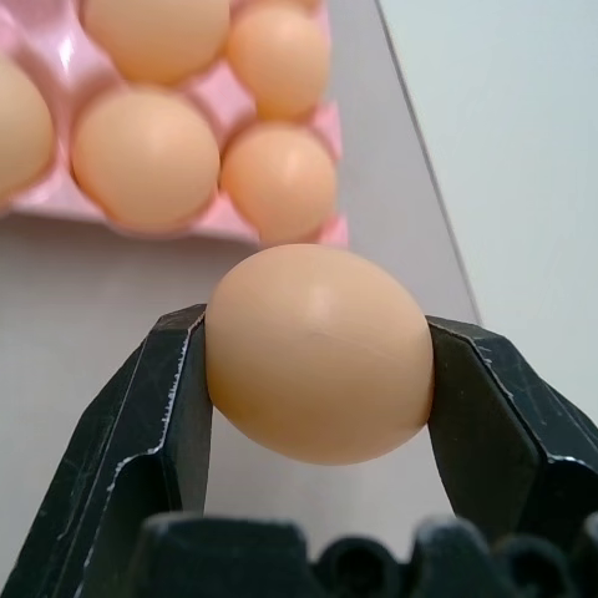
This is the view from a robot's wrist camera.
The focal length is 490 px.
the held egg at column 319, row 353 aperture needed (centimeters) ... 4.0
